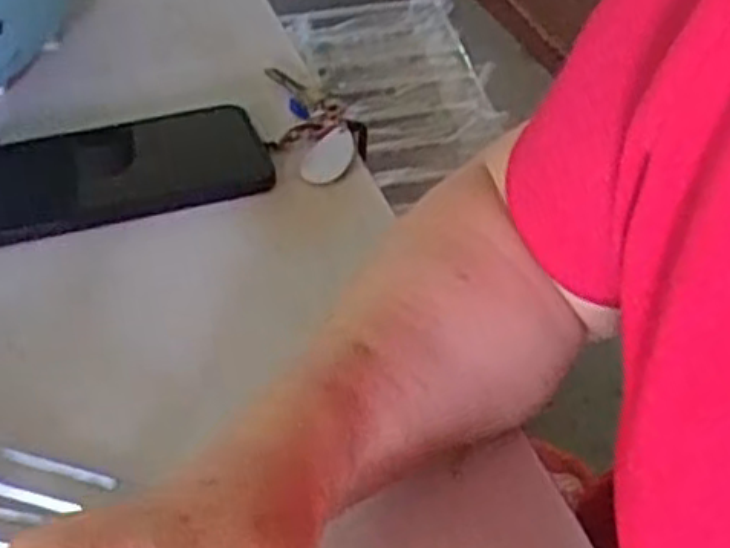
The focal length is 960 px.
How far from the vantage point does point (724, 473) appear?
265 mm

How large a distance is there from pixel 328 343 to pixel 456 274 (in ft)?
0.219

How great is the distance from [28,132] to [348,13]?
2.511 ft

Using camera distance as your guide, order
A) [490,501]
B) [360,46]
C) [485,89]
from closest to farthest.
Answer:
[490,501], [485,89], [360,46]

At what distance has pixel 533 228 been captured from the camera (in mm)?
407

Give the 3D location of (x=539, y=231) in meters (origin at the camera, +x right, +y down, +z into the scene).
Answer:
(0.073, -0.018, 0.402)

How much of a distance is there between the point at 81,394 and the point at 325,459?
6.61 inches

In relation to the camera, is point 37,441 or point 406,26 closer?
point 37,441

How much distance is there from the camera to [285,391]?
1.088ft

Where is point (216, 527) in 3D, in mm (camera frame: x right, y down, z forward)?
(-42, 71, 268)

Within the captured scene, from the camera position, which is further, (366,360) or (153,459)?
(153,459)

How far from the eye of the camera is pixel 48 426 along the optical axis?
0.420 meters

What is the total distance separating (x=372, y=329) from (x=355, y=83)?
0.772 metres

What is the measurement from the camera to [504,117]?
97.7 cm

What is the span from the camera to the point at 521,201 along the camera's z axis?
0.414 metres

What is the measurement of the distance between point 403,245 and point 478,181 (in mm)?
58

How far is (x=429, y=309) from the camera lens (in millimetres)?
384

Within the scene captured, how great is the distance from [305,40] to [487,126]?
1.030 feet

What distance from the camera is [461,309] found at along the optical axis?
1.295ft

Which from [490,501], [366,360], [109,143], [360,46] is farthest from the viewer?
[360,46]

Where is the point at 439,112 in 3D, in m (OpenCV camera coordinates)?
(0.083, -0.179, 1.063)

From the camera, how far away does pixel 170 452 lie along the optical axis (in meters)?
0.418
